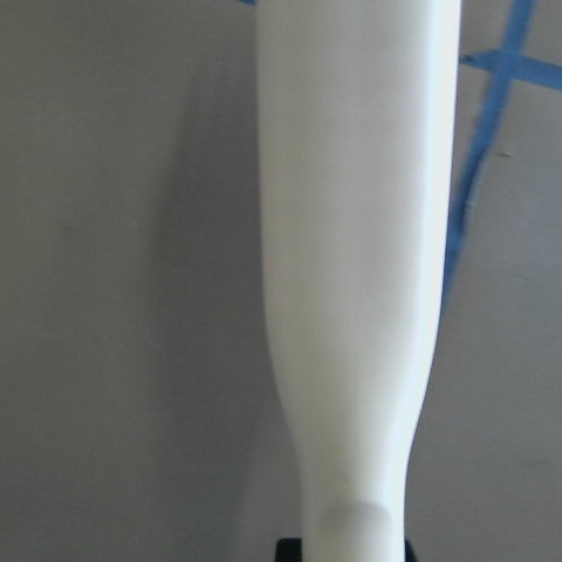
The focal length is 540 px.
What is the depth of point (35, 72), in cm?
21.8
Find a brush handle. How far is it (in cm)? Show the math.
Pixel: (357, 73)
Opposite edges: (264, 280), (440, 280)
Apparent size = 440 − 264 = 176 px
Physical size ≈ 4.1 cm
Depth = focal length × physical size ÷ apparent size = 540 × 4.1 ÷ 176 = 12.6 cm
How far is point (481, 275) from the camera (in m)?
0.233
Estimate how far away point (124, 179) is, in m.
0.224
